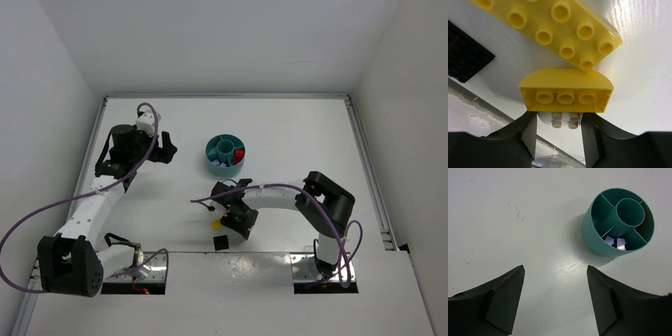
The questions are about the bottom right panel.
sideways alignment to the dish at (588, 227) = 6.8 centimeters right
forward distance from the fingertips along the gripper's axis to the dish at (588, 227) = 15.5 centimeters
